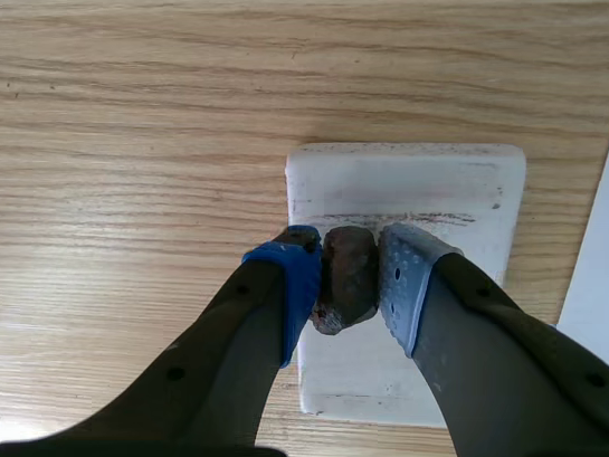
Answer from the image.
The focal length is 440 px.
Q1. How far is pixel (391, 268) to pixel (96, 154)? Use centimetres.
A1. 9.4 cm

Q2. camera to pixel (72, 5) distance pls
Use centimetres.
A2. 11.5 cm

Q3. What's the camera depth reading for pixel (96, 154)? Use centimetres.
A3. 13.3 cm

